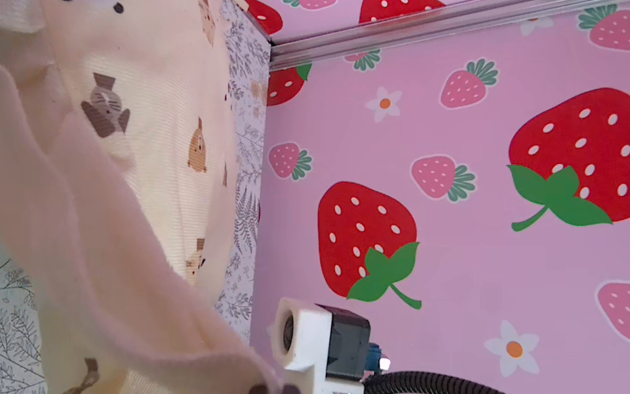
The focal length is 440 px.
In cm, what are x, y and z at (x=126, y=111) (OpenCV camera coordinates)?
(-9.9, -4.2, 21.9)

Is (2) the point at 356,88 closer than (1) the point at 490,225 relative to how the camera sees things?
No

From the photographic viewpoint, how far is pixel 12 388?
0.346 m

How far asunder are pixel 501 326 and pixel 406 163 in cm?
24.7

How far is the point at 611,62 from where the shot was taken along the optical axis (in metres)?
0.627

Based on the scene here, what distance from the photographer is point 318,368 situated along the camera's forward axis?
263 mm

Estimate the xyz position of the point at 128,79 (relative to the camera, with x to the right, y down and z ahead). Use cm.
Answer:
(-9.9, -5.8, 21.9)

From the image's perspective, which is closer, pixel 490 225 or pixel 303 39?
pixel 490 225

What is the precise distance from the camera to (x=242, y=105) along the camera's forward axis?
693 mm

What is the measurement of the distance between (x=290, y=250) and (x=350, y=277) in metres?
0.114

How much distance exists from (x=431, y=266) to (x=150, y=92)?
525 millimetres

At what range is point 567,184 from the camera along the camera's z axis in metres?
0.620

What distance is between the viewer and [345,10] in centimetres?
73.1

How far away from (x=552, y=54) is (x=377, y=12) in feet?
0.889

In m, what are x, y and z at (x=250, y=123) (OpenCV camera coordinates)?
(-0.109, -0.115, 0.713)

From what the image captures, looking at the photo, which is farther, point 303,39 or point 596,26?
point 303,39

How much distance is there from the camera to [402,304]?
0.671 m

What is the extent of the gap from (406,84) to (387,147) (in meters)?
0.108

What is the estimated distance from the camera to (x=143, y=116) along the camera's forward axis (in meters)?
0.229

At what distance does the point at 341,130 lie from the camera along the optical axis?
76.7 cm

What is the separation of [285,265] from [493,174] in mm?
353
